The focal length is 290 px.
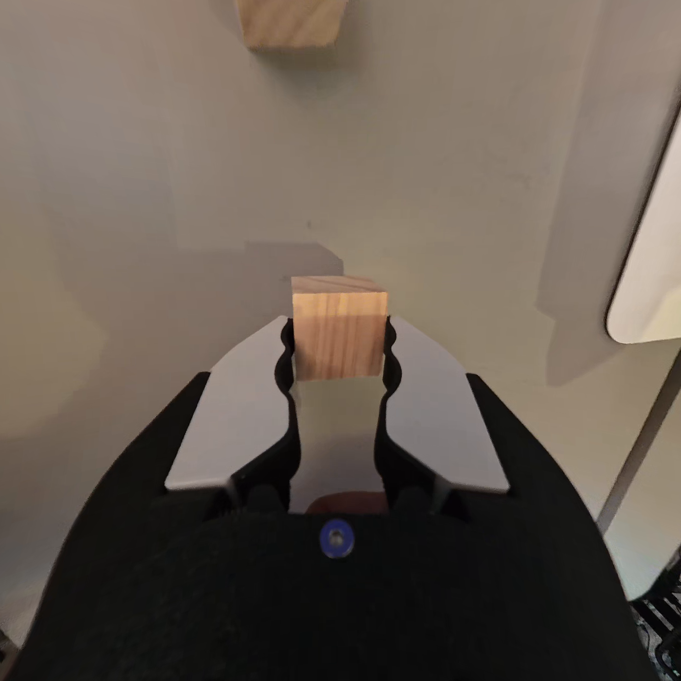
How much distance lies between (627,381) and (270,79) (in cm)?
34.5

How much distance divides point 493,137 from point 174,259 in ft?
0.600

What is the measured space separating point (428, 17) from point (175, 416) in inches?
7.70

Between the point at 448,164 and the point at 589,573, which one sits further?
the point at 448,164

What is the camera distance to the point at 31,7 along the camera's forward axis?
4.23 inches

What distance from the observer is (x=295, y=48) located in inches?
4.98

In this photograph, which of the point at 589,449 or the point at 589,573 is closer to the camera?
the point at 589,573

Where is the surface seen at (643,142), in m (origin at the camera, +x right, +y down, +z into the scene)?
(0.181, -0.119, 0.171)

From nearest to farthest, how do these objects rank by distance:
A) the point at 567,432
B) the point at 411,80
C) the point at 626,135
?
the point at 411,80
the point at 626,135
the point at 567,432

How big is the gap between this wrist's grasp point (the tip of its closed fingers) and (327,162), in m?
0.081

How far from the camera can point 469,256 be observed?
180 millimetres

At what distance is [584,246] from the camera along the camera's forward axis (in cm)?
19.1

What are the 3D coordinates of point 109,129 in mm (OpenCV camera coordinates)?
(-101, -92, 125)

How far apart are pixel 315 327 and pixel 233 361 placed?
35mm

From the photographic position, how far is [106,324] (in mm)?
155

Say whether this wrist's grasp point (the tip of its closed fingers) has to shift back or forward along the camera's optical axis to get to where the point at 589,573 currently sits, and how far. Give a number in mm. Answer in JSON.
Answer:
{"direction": "back", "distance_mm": 95}

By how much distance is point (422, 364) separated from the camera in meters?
0.096

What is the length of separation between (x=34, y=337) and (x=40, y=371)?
0.80 inches

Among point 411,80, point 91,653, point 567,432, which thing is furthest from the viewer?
point 567,432

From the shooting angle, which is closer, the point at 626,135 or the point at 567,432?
the point at 626,135

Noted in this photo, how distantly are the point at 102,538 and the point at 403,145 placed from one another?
185 millimetres

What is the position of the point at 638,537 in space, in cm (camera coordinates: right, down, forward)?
(38.8, 25.7, 37.2)

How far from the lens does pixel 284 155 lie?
14.1cm

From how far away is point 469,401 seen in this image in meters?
0.082

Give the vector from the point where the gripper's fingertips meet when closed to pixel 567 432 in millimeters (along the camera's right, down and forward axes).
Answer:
(210, 94, 119)

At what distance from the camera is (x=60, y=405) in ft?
0.550

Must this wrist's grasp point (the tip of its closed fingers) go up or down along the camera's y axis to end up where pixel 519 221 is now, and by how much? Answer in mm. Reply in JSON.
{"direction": "up", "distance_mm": 64}
